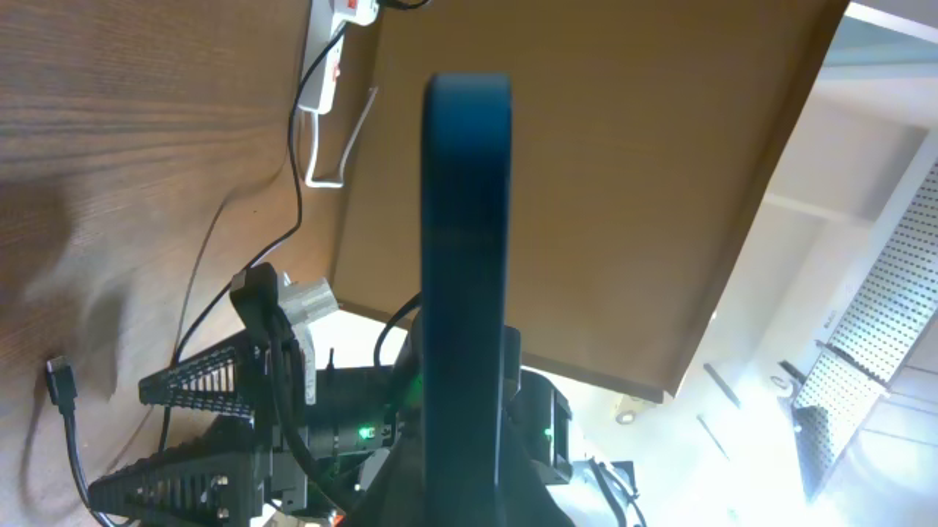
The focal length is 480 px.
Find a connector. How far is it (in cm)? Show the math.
Position in the image: (60, 375)
Edges: (56, 358), (67, 414)
Span in pixels = sqrt((67 - 56)^2 + (414 - 358)^2) = 57 px
Real span: about 3.1 cm
Distance = focal length * real span / span in pixels = 480 * 3.1 / 57 = 26.1 cm
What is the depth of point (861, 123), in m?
2.01
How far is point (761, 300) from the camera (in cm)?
252.2
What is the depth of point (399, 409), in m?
0.30
